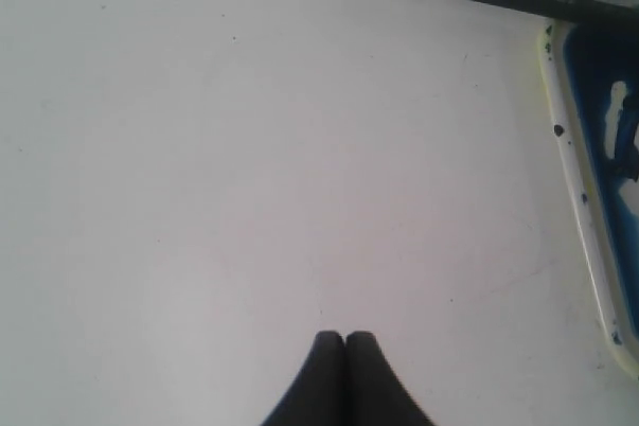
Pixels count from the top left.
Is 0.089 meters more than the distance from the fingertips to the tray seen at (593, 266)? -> no
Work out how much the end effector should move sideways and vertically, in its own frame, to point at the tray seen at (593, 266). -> right 0.119 meters, down 0.032 meters
